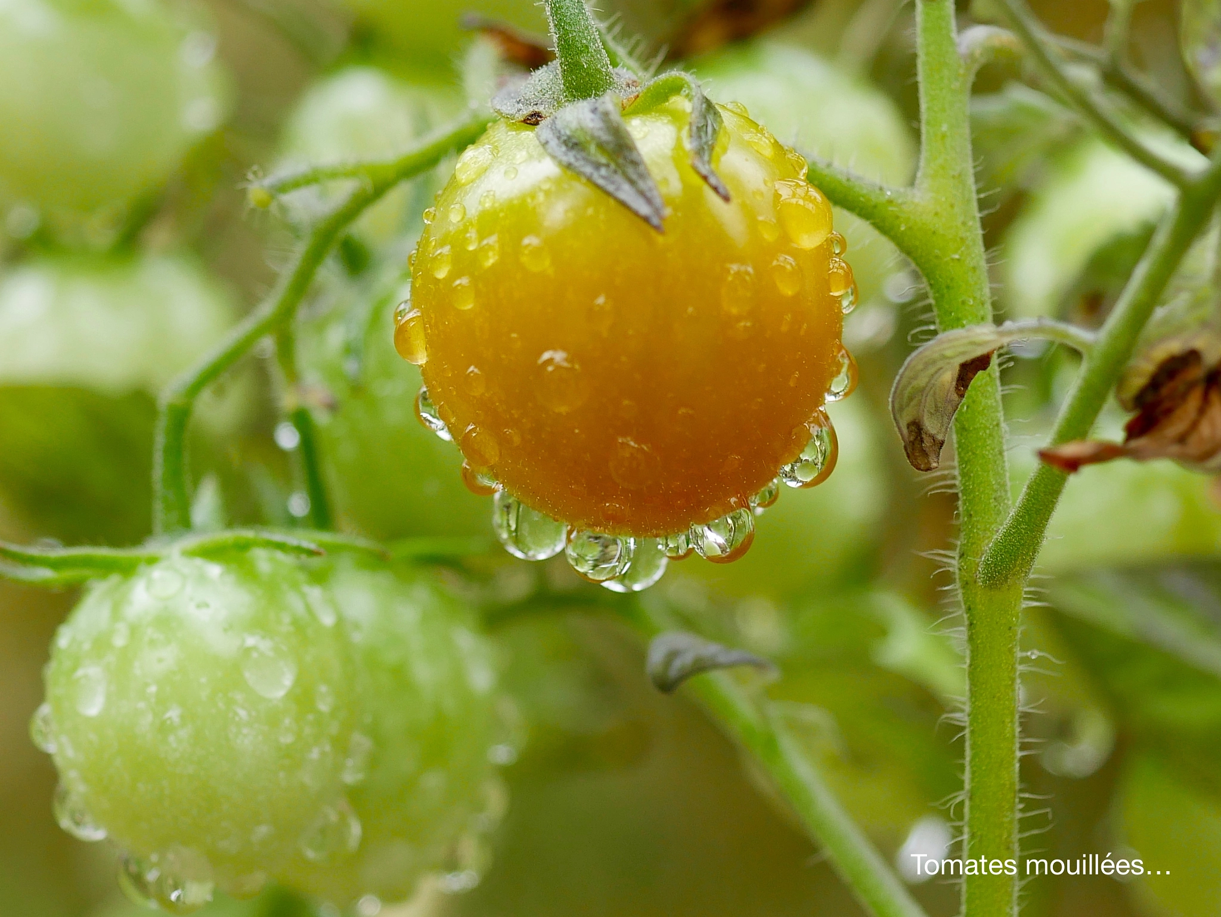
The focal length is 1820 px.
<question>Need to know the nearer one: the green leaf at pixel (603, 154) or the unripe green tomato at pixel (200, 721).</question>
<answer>the green leaf</answer>
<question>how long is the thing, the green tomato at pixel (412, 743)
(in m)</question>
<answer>0.023 meters</answer>
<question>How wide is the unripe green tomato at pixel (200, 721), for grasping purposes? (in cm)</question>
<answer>1.9 centimeters</answer>
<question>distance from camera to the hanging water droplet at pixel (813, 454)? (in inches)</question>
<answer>4.0 inches</answer>
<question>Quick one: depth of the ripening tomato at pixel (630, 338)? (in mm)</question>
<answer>92 millimeters</answer>
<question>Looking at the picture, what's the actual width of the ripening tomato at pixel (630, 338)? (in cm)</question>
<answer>2.5 centimeters</answer>
